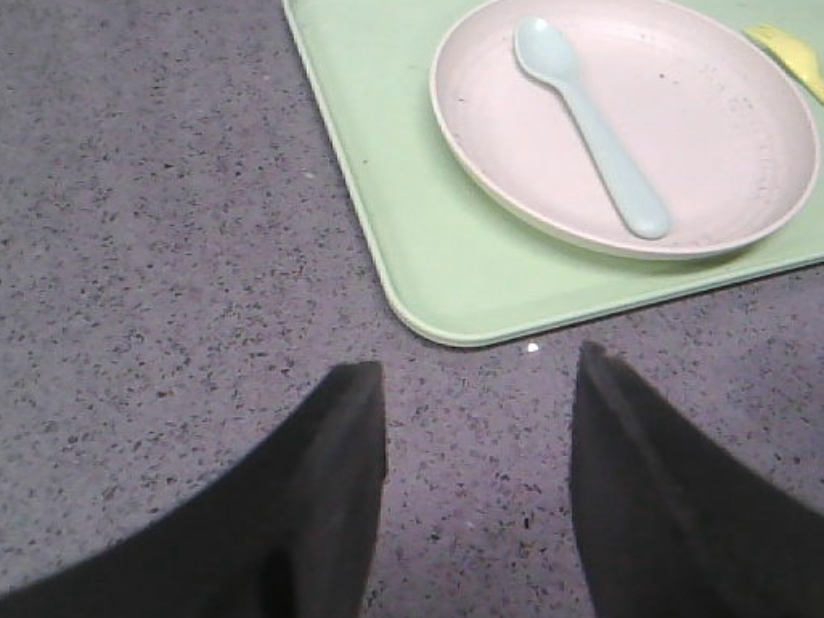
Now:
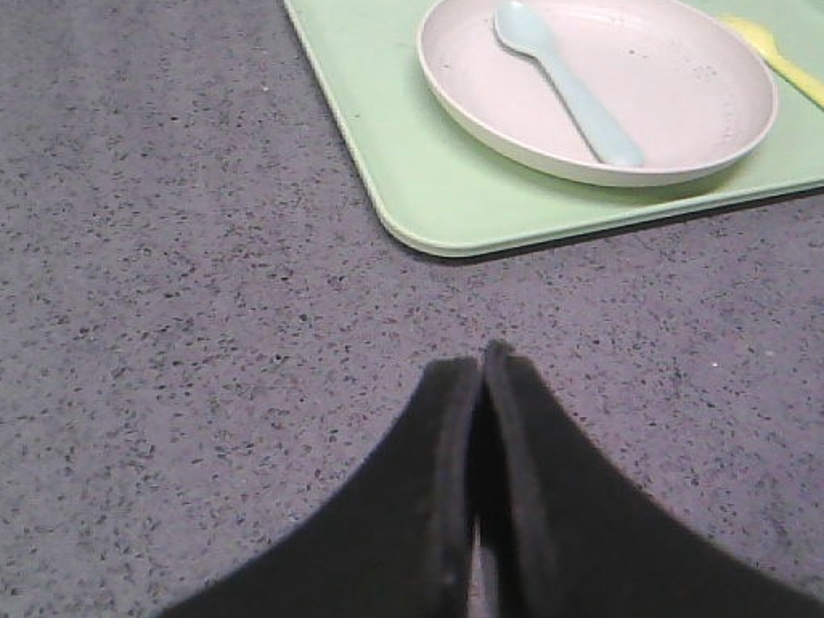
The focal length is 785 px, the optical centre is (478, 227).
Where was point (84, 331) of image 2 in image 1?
[73, 441]
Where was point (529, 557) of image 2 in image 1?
on the gripper
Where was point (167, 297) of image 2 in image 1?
[161, 397]
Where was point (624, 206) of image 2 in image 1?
[648, 276]
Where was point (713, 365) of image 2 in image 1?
hidden
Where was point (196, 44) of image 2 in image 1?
[192, 67]
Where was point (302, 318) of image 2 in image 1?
hidden
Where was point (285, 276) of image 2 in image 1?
[285, 368]
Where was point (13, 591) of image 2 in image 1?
out of view
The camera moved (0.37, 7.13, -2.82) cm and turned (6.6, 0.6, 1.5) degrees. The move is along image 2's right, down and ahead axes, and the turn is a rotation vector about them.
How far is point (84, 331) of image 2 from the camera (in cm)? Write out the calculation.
In image 1: (73, 441)
Lens distortion: small
With the camera's turn undone = (73, 441) rotated by (-6.6, -0.6, -1.5) degrees = (53, 555)
Disparity in y = 555 - 331 = 224 px
Pixels from centre = 555 - 227 = 328 px
Depth = (focal length * move down - pixels from centre * move ahead) / disparity = (785 * 7.13 - 328 * (-2.82)) / 224 = (5597.05 - (-924.96)) / 224 = 6522.01 / 224 = 29.1 cm
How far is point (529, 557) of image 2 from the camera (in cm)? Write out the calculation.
In image 1: it moves with the camera, so can't triangulate
Estimated depth ≈ 7.0 cm
